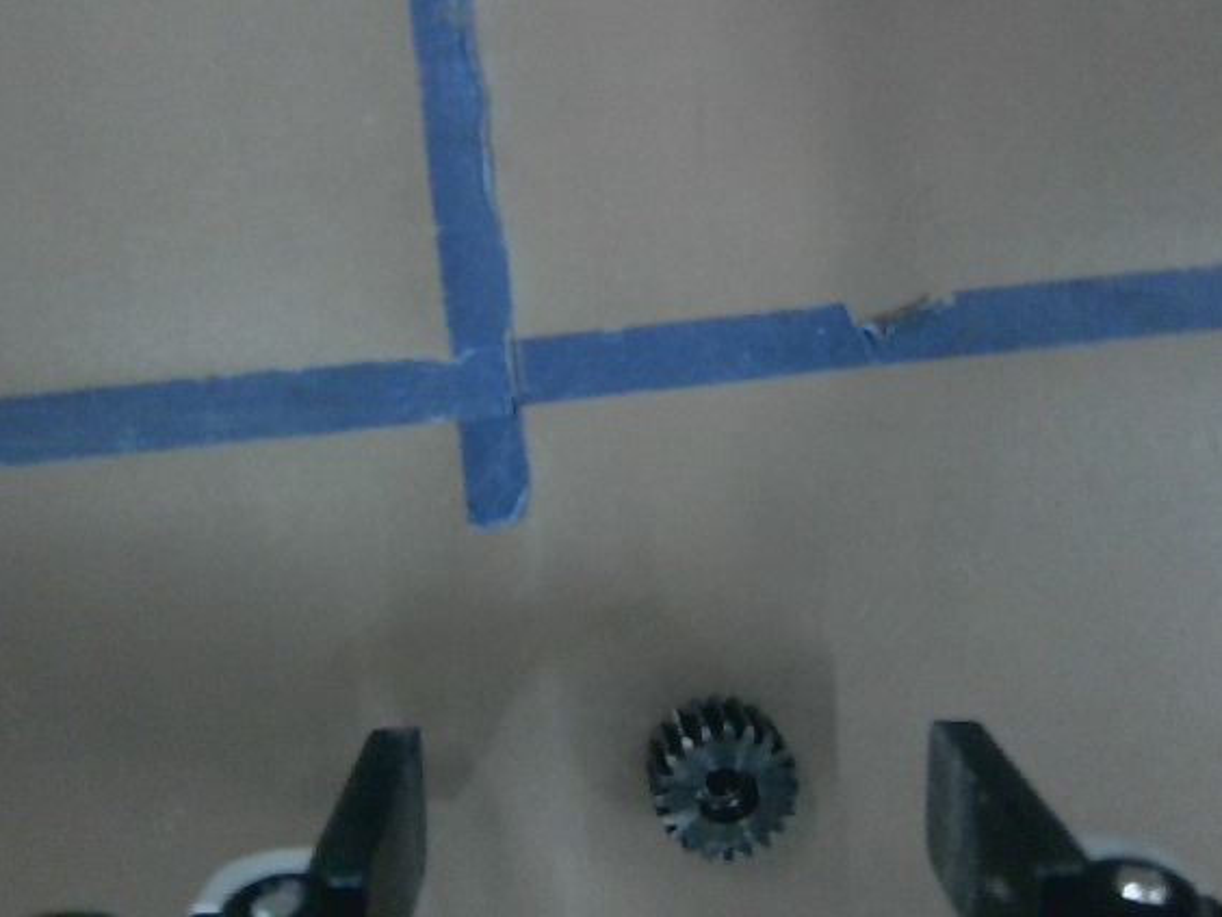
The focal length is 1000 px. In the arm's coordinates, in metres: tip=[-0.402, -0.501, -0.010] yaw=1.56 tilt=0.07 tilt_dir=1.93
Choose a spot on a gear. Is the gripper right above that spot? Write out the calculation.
Gear: at (720, 766)
Where the gripper would land: (670, 761)
Gap right in the image ≈ 0.007 m
Gap up in the image ≈ 0.003 m
Image right, in the arm's axes = (cos(yaw), sin(yaw)) = (cos(1.56), sin(1.56)) = (0.011, 1.000)
Image up, in the arm's axes = (-sin(yaw), cos(yaw)) = (-1.000, 0.011)
Move = gap right × image right + gap up × image up = 0.007 × (0.011, 1.000) + 0.003 × (-1.000, 0.011) = (-0.003, 0.007) m
Target = tip + move = (-0.402, -0.501) + (-0.003, 0.007) = (-0.405, -0.494) m
Distance to move = √((-0.003)² + 0.007²) = 0.008 m
Lined up (within 0.02 m)? 0.008 < 0.02, so yes
